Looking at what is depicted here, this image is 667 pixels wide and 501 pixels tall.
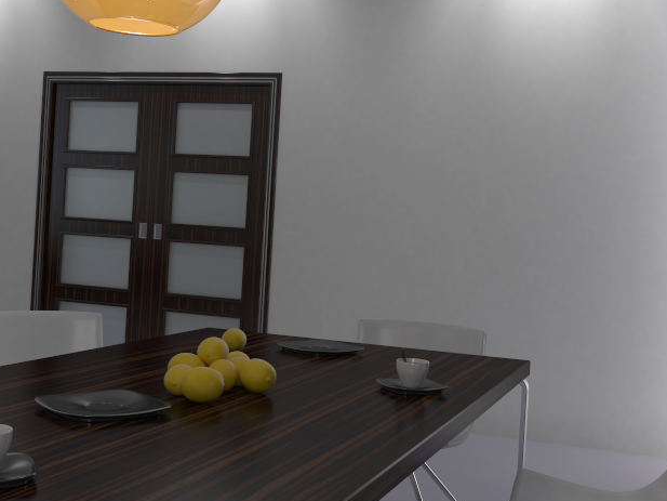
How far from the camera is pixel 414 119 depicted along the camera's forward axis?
561 centimetres

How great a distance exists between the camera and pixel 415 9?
560 centimetres

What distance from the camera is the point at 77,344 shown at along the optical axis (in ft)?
11.2

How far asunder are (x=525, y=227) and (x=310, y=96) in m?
1.54

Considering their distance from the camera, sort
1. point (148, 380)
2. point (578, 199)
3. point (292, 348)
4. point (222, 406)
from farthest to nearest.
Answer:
point (578, 199), point (292, 348), point (148, 380), point (222, 406)

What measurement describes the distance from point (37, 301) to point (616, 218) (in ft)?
12.6

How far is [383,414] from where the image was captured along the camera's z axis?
203cm

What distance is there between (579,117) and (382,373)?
3161mm

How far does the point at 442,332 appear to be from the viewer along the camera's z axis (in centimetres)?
369

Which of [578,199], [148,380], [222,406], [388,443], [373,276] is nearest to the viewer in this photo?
[388,443]

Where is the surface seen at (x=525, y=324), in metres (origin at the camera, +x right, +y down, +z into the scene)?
(1.09, 0.41, 5.39)

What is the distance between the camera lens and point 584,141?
526 cm

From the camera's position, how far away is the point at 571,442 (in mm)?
5314

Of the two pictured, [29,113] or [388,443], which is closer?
[388,443]

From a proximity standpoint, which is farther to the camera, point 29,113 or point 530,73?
point 29,113

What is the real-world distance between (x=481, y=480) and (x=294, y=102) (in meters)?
2.59

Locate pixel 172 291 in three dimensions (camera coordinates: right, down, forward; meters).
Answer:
(-1.04, 0.26, 6.24)

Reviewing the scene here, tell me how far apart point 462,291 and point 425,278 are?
0.76 feet

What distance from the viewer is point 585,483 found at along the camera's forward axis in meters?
4.55

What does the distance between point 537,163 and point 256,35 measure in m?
1.94

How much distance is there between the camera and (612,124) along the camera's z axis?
5208mm

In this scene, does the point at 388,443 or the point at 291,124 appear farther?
the point at 291,124

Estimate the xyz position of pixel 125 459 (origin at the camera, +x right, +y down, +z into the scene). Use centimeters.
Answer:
(-34, 34, 157)
